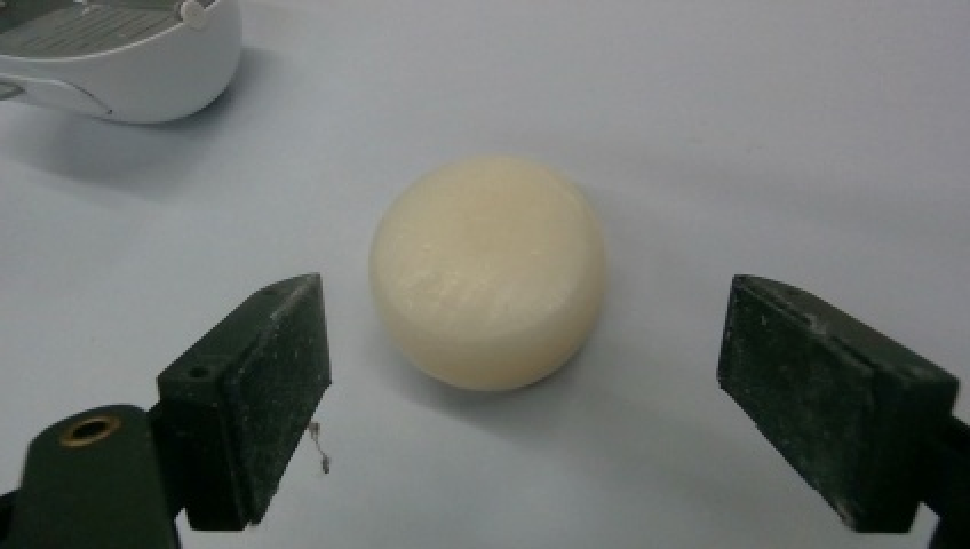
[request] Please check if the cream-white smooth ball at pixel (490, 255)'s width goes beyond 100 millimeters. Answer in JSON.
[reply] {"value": false}
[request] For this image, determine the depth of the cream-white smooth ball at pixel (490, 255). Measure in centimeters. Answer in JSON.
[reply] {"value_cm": 13}
